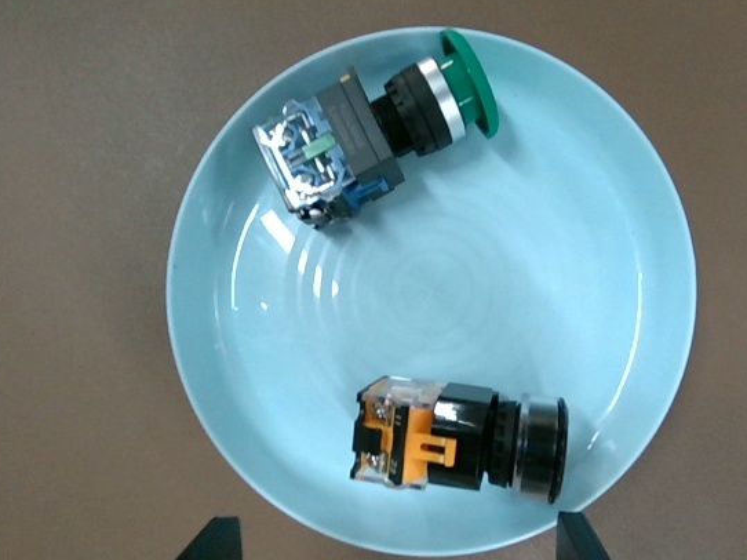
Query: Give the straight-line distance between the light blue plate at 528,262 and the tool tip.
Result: It measures 0.102 m.
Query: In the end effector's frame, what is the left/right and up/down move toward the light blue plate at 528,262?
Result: The gripper should go 0.045 m right and 0.081 m up.
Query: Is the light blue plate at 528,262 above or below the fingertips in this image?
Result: The light blue plate at 528,262 appears above the fingertips in the image.
